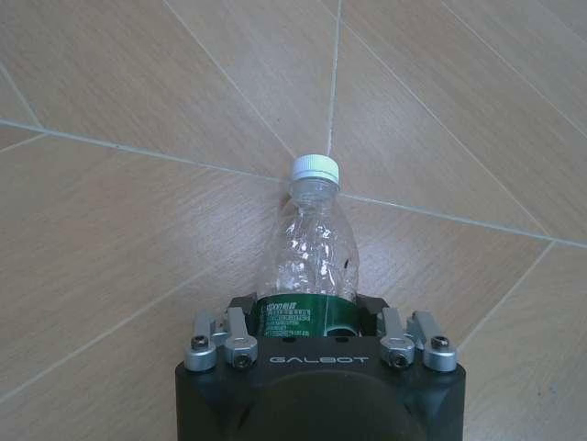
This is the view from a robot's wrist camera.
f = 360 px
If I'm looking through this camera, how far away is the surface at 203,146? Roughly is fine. About 0.27 m.
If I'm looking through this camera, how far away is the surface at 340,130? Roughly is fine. About 0.31 m.
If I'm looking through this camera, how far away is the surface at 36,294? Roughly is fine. About 0.21 m.
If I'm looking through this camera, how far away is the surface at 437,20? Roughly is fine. About 0.41 m.
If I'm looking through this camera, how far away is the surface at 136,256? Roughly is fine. About 0.23 m.
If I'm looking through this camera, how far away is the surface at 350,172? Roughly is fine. About 0.29 m.
